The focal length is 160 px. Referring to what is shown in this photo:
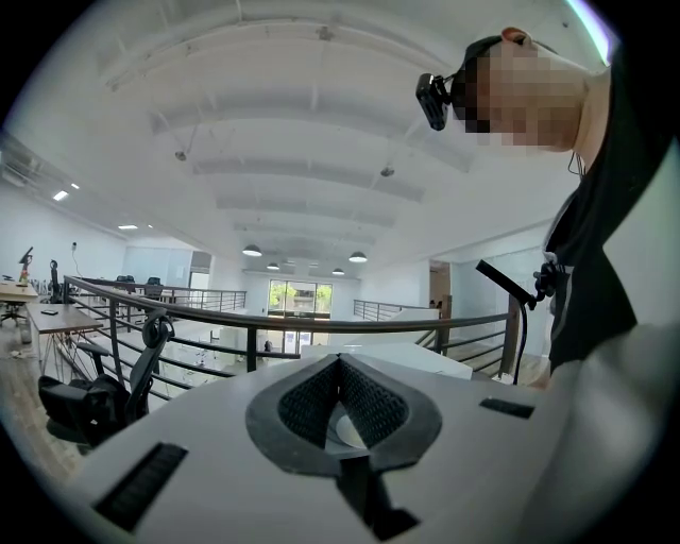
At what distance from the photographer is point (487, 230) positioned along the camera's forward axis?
2178 mm

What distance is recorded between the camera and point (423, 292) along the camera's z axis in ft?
13.927

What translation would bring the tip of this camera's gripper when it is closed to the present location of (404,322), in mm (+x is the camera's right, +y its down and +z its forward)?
(516, 350, 1119)

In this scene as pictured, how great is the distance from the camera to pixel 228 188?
3.541 m

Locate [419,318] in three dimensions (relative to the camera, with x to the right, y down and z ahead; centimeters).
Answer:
(163.0, 93.2, 305.8)

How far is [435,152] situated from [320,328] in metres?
3.223

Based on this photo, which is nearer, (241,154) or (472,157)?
(472,157)

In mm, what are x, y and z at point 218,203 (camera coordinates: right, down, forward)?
(-3649, -2095, 3971)

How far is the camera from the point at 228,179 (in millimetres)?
3195

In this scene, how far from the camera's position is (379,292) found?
251.26 inches

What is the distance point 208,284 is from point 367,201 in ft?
18.163

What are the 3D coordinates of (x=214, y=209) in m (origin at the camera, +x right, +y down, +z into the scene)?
(-3.701, -1.865, 3.882)

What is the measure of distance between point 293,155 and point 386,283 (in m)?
5.006

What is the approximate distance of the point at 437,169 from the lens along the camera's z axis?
273.5 centimetres

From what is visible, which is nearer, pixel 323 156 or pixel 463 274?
pixel 323 156

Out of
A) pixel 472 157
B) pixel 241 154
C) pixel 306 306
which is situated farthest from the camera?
pixel 306 306

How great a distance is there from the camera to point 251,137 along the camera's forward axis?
2215mm

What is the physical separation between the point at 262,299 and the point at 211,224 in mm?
4024

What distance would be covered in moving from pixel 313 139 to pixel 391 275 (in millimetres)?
4732

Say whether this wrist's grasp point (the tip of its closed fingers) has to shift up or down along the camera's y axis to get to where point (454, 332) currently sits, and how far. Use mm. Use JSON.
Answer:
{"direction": "down", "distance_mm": 1900}

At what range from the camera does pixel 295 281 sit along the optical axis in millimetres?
7361

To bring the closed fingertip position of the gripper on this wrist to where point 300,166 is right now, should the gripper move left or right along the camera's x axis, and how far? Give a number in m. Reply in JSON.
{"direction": "left", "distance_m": 0.882}

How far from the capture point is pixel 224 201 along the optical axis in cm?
401.2

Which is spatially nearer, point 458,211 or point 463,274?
point 458,211

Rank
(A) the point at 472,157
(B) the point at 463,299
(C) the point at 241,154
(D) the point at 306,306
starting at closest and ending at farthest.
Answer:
(A) the point at 472,157, (C) the point at 241,154, (B) the point at 463,299, (D) the point at 306,306

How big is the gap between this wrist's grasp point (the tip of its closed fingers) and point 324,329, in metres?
1.057

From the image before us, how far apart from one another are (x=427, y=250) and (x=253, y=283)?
7.019 metres
